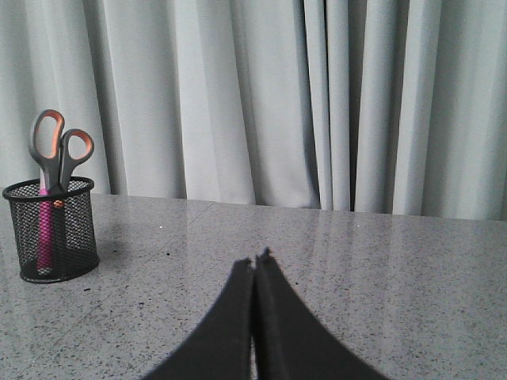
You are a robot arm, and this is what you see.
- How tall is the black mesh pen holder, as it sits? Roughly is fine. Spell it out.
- Ninety-three millimetres.
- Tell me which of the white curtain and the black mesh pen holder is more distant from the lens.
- The white curtain.
